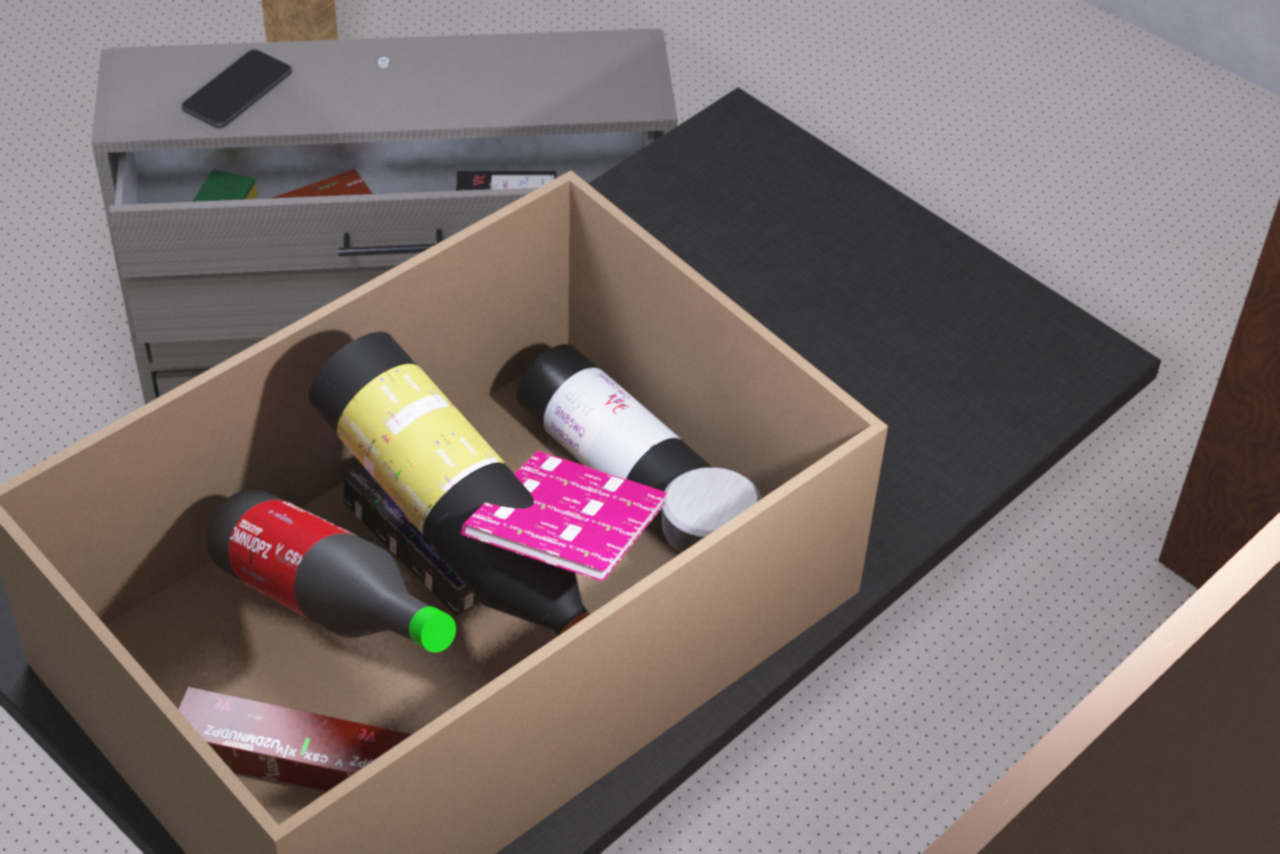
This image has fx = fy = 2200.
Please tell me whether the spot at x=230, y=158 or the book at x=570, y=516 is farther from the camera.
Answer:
Between the spot at x=230, y=158 and the book at x=570, y=516, the greater distance from the camera belongs to the spot at x=230, y=158.
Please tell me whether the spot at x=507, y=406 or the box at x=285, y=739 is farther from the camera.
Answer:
Between the spot at x=507, y=406 and the box at x=285, y=739, the greater distance from the camera belongs to the spot at x=507, y=406.
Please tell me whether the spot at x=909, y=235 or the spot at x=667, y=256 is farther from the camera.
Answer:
Between the spot at x=909, y=235 and the spot at x=667, y=256, the greater distance from the camera belongs to the spot at x=909, y=235.
